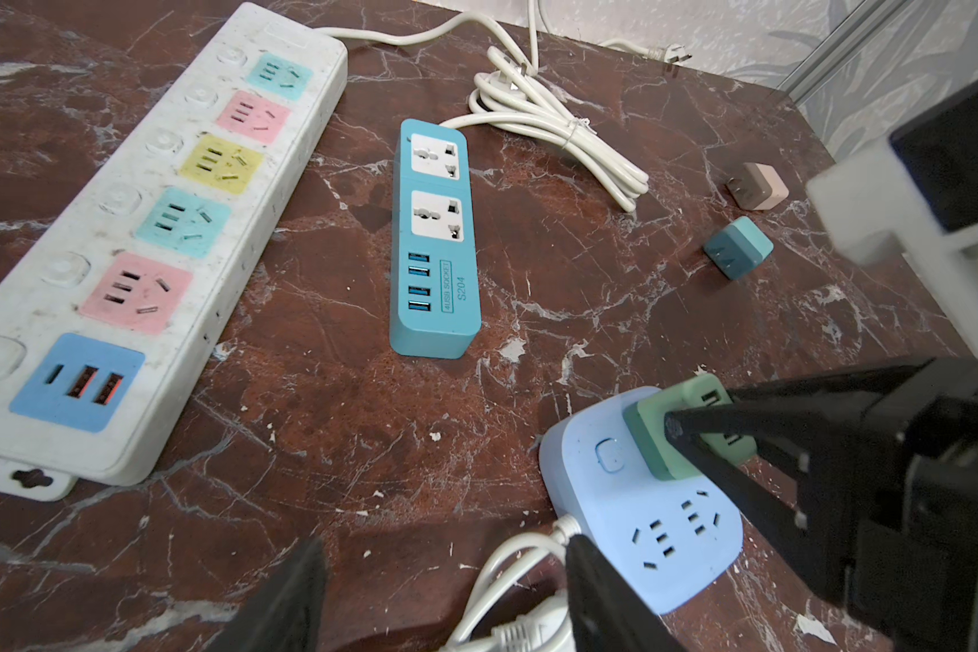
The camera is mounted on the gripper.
- If you stood beside the camera facing the same way as the lens, which side is the green charger plug on, right or left?
= right
- Cropping away the half of the image with the green charger plug, which half would be kept, right or left?
= left
- Would the long white power strip @ (58,385) need a longer hook than the teal power strip @ (434,266) to pull it in to the camera?
= no
- Scanning the image from left to right, would you reach the long white power strip @ (58,385) after or before the gripper?
= before
- Poking the long white power strip @ (58,385) so it moves toward the image's vertical centre line: right or left side?
= left
- If the long white power strip @ (58,385) and the teal power strip @ (434,266) were towed in a line straight toward the camera, would the teal power strip @ (434,266) be in front?
= no
